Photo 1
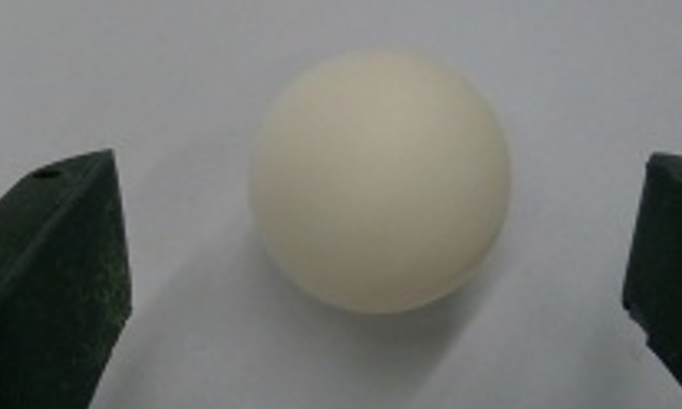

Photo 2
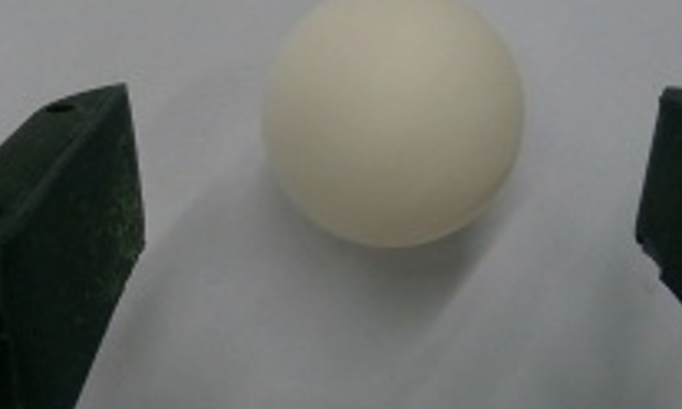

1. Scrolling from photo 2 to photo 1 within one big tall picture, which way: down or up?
Up.
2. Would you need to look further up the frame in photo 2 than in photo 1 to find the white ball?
Yes.
